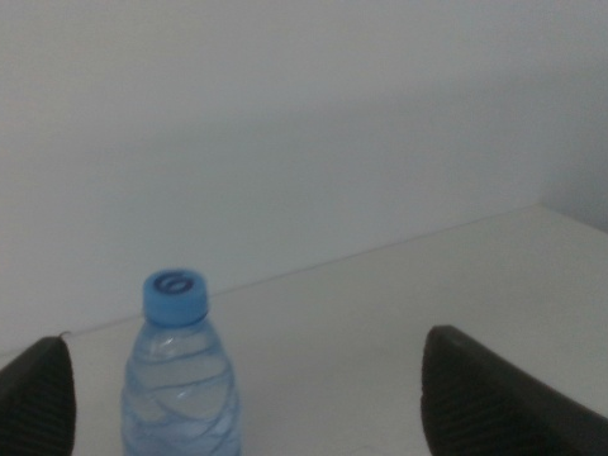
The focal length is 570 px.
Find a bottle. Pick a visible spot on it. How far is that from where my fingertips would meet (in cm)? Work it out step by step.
Where the fingertips would meet: pixel (250, 368), depth ≈ 11.9 cm
Bottle: pixel (180, 405), depth ≈ 28.1 cm
Ahead = object depth - fingertip depth = 28.1 - 11.9 = 16.2 cm
Right of the fingertips ≈ -2.9 cm
Down from the fingertips ≈ 5.7 cm
Distance = √(ahead² + right² + down²) = √(16.2² + (-2.9)² + 5.7²) = 17.4 cm
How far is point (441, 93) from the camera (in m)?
0.586
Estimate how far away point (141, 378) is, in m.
0.282
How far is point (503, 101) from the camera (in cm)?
63.4
